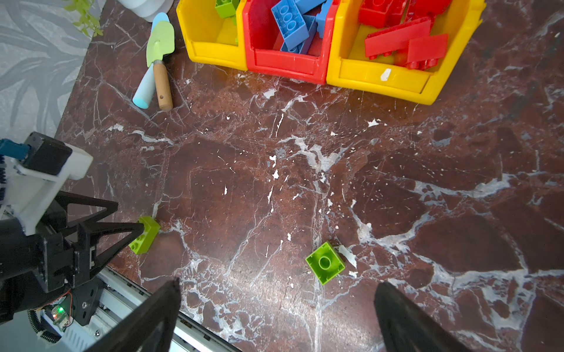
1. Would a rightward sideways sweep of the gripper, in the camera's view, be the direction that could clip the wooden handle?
No
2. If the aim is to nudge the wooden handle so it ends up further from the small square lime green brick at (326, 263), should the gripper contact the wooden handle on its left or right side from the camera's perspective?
Right
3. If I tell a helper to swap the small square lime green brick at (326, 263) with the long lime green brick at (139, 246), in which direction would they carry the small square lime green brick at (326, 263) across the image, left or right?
Left
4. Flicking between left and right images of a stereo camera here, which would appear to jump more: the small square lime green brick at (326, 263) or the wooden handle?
The small square lime green brick
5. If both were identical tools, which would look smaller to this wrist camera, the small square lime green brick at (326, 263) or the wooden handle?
The wooden handle
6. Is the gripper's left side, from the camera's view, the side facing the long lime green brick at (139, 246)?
Yes
